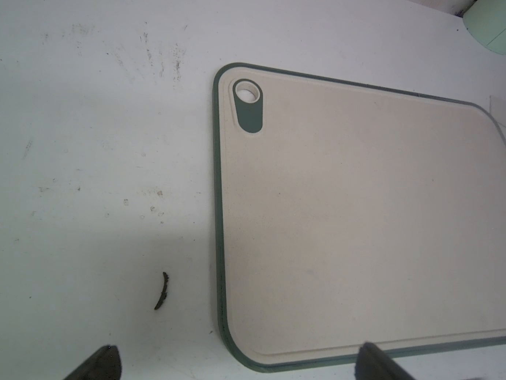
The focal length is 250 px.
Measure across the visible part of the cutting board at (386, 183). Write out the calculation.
Physical size ≈ 28.7 cm
Edge pixels: (375, 86), (407, 354)
Size in pixels = sqrt((407 - 375)^2 + (354 - 86)^2) = 270 px
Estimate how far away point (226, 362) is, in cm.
17.7
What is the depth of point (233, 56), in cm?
28.3
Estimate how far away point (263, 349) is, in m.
0.184
